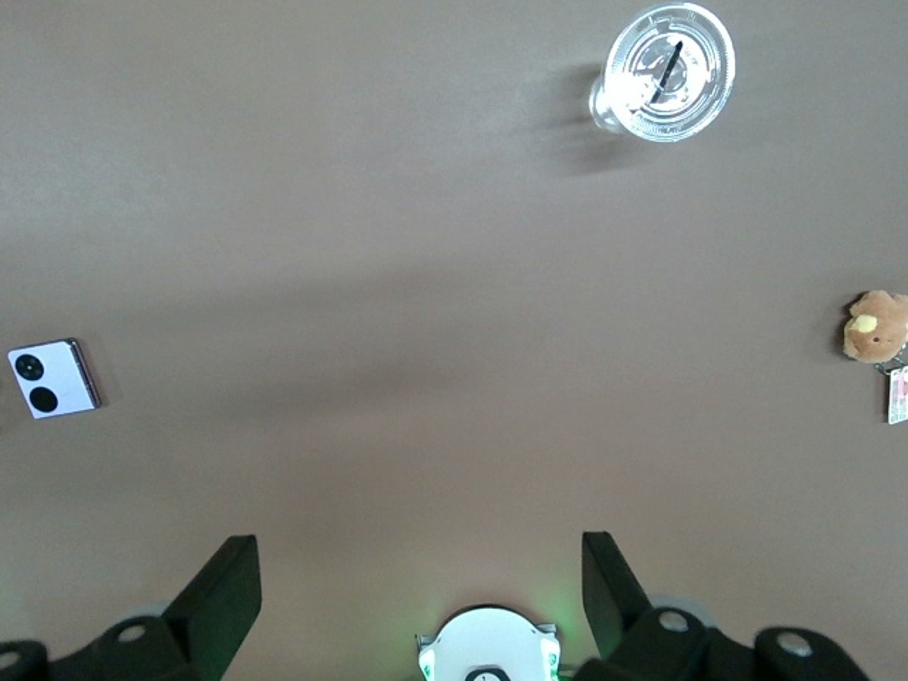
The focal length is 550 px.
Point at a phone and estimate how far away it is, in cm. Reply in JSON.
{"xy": [53, 379], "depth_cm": 61.2}
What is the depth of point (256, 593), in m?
0.148
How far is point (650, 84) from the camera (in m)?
0.412
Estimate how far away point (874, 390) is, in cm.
62.0
